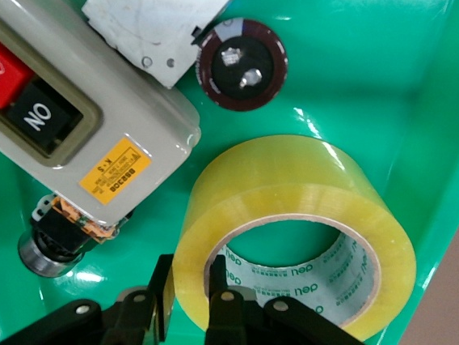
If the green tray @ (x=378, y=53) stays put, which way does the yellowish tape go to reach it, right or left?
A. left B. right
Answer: B
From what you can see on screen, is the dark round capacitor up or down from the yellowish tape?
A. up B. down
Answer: A
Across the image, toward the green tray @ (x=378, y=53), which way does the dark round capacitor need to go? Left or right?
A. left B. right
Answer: B
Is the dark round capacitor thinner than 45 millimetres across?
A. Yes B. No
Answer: A
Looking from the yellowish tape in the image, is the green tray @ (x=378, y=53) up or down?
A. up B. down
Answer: A
